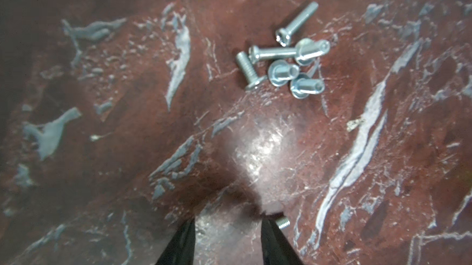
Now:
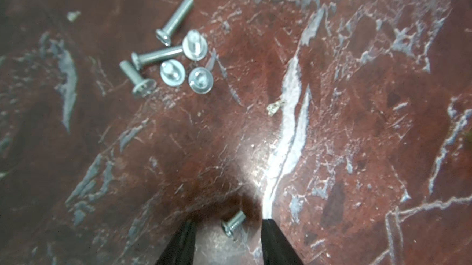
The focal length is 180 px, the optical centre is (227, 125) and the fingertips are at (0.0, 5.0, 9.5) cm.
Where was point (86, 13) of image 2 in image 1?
out of view
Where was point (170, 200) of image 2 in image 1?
[243, 191]
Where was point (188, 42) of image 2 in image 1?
[310, 47]
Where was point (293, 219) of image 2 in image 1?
[340, 227]
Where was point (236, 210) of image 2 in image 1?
[296, 211]
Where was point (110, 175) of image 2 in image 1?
[196, 158]
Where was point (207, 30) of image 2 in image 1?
[318, 39]
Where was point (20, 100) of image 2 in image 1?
[130, 66]
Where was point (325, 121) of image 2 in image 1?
[391, 145]
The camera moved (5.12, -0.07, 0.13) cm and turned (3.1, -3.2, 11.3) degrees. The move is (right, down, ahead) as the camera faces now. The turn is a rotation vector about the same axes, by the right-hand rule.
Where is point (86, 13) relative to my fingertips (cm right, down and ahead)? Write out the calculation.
Same point in image 1: out of view, so can't triangulate
Estimated depth: about 7.9 cm
Right of the camera: about -6.2 cm
Down from the camera: about -4.6 cm
From the fingertips = (right, down, depth) - fingertips = (-6.2, -4.6, 7.9) - (0.0, 5.0, 9.5) = (-6.2, -9.6, -1.6) cm
If I closed now, would that point be between the fingertips? no
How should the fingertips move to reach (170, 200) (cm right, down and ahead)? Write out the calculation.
Same point in image 1: (243, 191)
Lens distortion: small
Corrected for the turn = (243, 191) rotated by (-3.1, 3.2, -11.3) degrees = (268, 197)
Parallax in x = 268 - 170 = 98 px
Pixels from centre = 268 - 227 = 41 px
Depth = (focal length * move right - pixels from centre * move ahead) / parallax = (180 * 5.12 - 41 * 0.13) / 98 = (921.6 - 5.33) / 98 = 916.27 / 98 = 9.3 cm
Right of the camera: about -2.9 cm
Down from the camera: about 3.7 cm
From the fingertips = (right, down, depth) - fingertips = (-2.9, 3.7, 9.3) - (0.0, 5.0, 9.5) = (-2.9, -1.3, -0.2) cm
If I closed now, would that point be between the fingertips? maybe
